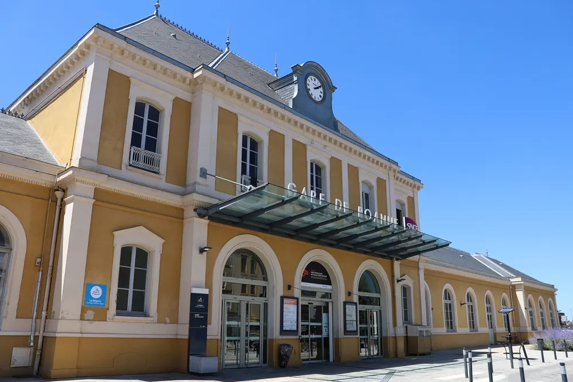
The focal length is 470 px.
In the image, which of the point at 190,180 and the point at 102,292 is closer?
the point at 102,292

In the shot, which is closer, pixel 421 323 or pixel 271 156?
pixel 271 156

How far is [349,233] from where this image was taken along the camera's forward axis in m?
17.1

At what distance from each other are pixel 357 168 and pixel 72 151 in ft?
38.7

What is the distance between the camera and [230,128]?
15.1 metres

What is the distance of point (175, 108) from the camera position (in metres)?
14.1

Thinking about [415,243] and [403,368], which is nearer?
[403,368]

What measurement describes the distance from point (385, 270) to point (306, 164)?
6177mm

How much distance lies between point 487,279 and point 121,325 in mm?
26088

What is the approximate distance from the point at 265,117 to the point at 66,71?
6326 mm

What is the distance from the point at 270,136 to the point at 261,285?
5164 mm

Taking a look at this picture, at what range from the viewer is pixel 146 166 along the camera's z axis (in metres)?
13.1

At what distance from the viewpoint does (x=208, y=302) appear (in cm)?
1309

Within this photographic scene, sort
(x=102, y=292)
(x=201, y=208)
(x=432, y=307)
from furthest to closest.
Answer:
(x=432, y=307) > (x=201, y=208) > (x=102, y=292)

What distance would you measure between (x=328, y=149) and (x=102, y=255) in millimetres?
10099

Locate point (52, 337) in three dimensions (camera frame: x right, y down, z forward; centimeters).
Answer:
(-519, 325, 1048)

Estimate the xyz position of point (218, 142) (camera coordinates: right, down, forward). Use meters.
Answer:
(-2.12, -1.49, 14.65)

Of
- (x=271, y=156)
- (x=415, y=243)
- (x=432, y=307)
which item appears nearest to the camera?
(x=271, y=156)

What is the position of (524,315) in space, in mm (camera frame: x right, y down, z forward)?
(16782, 8786, 33438)

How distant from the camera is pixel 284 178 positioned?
54.8 ft

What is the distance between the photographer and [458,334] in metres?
26.4

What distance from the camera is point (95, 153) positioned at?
12.0 metres

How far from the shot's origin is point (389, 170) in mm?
22344
